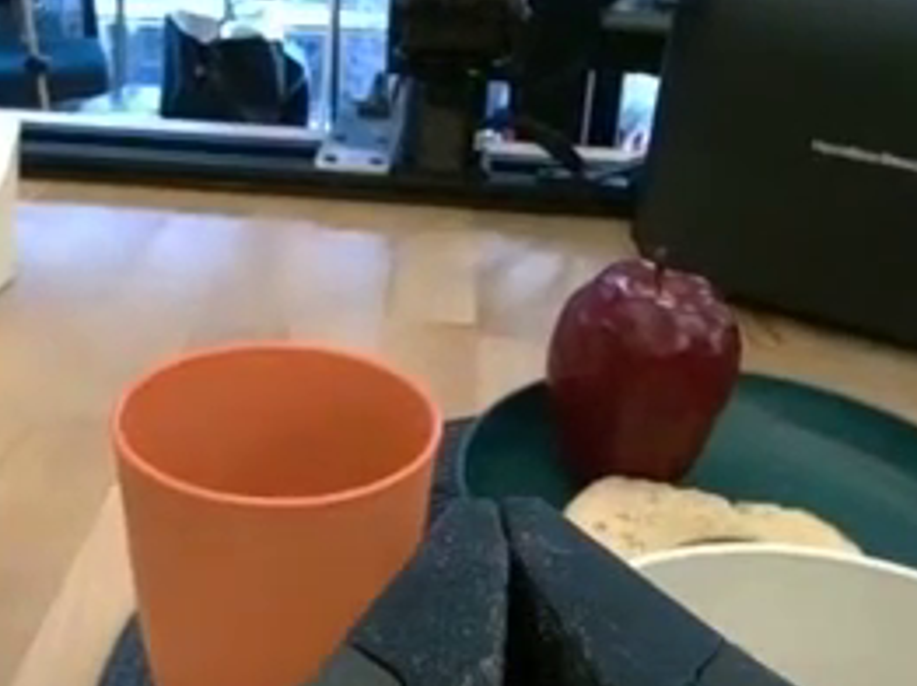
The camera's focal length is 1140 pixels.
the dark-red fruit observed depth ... 38.5cm
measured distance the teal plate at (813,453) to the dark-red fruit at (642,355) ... 10.6cm
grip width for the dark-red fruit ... 6.6cm
